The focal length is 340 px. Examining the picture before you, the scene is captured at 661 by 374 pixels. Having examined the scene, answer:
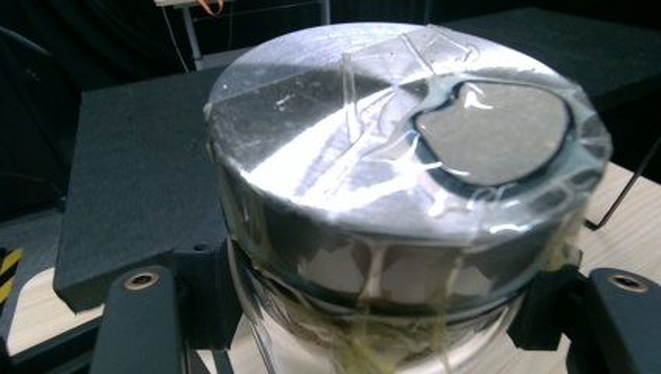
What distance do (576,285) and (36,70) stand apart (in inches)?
65.35

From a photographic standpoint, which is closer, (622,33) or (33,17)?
(622,33)

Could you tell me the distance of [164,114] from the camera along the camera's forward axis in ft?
0.744

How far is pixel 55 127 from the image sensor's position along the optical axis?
4.309 ft

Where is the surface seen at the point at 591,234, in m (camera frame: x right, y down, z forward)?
(0.296, 0.054, 0.377)

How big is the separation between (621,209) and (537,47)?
0.246m

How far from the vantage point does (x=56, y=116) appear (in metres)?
1.359

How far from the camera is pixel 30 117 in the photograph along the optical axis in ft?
3.899

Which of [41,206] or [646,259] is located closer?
[646,259]

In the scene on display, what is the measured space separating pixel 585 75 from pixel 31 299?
543mm

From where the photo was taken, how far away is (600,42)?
30.5cm

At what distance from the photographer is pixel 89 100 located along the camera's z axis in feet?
0.818

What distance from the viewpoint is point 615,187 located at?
1.451 feet

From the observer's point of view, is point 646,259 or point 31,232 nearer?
point 646,259

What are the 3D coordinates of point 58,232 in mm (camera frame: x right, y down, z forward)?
(-1067, 184, 1319)

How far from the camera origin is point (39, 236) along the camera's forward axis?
130.6 cm

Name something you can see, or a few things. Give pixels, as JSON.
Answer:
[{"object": "jar", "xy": [398, 194]}]

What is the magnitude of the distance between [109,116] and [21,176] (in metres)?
1.473
